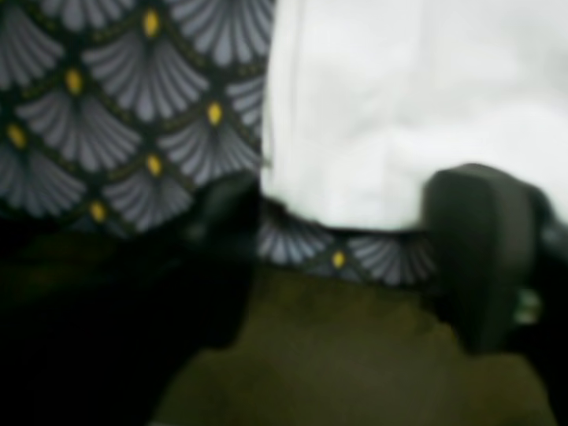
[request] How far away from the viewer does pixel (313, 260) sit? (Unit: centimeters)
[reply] It's about 14 cm away.
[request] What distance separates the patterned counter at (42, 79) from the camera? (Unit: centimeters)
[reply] Close to 13 cm.
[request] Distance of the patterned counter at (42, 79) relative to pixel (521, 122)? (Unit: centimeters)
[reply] Close to 13 cm.
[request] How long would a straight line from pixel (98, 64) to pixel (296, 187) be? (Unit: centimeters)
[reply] ~6 cm
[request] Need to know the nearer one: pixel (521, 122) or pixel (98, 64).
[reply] Pixel (521, 122) sits closer.
